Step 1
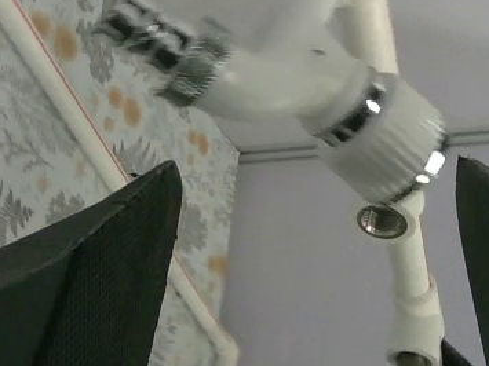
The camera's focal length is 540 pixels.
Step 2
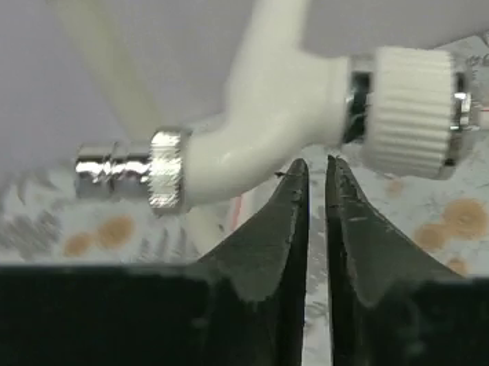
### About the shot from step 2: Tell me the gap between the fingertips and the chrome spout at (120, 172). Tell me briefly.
5.2 cm in a straight line.

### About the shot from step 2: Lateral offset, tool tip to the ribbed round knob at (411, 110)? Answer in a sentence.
My estimate is 2.5 cm to the right.

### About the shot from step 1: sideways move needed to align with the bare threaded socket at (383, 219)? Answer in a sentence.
It's 3.3 cm to the right.

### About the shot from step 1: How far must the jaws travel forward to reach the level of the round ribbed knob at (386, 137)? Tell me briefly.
1.9 cm forward.

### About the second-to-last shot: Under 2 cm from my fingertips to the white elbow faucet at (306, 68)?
no

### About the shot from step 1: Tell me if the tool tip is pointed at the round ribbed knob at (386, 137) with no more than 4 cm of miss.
yes

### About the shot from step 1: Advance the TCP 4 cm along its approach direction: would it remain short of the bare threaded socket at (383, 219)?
yes

